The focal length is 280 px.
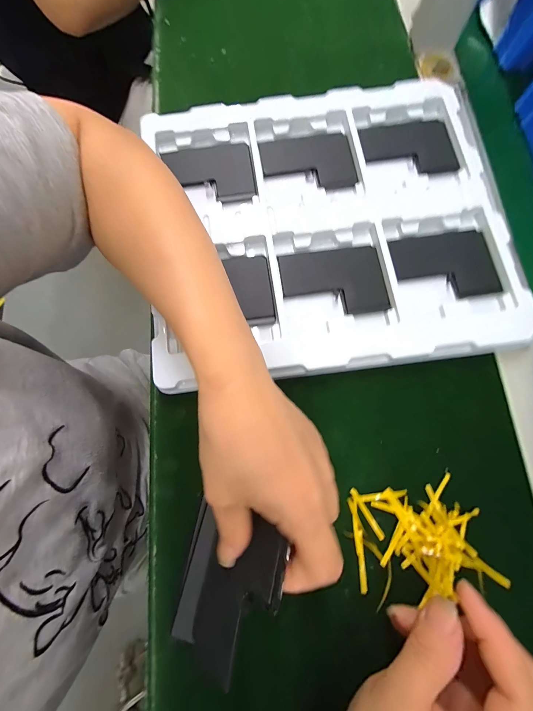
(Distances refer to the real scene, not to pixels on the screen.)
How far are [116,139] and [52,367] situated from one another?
0.161 meters

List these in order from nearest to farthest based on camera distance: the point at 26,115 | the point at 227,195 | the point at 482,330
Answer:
the point at 26,115, the point at 482,330, the point at 227,195

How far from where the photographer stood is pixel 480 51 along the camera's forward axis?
0.334 metres

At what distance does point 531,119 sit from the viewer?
29.1 cm

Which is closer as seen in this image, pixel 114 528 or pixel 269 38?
pixel 114 528

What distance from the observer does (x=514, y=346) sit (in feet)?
0.806

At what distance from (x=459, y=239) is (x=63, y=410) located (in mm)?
362

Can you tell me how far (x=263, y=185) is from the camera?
0.892 ft

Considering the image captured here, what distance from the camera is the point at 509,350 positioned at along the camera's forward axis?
9.86 inches

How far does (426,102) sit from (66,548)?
501mm

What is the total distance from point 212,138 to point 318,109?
4.35 inches

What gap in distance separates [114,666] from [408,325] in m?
1.131

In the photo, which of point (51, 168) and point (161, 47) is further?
point (161, 47)

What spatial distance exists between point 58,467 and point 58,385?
56mm

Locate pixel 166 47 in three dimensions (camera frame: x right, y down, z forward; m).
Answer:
(-0.117, -0.359, 0.317)

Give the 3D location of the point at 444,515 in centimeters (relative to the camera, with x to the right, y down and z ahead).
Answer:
(13.3, 12.0, 21.7)

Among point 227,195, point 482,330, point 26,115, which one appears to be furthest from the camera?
point 227,195

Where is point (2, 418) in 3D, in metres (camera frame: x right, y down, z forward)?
(-0.157, 0.037, 0.160)

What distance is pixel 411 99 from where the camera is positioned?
285mm

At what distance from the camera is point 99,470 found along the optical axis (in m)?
0.216

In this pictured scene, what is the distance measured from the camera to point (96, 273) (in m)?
0.798

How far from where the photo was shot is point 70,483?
7.55 inches

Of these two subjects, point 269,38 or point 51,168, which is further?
point 269,38
